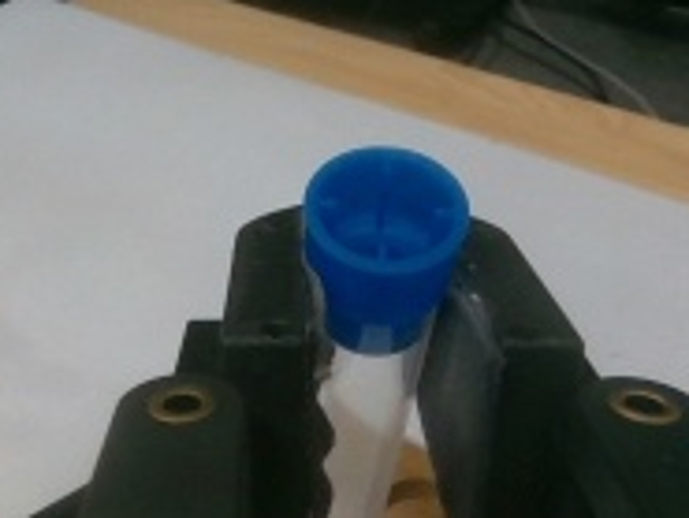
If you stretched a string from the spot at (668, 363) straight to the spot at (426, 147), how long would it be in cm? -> 17.5
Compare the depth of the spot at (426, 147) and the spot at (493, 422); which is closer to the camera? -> spot at (493, 422)
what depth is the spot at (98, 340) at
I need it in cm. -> 34.3
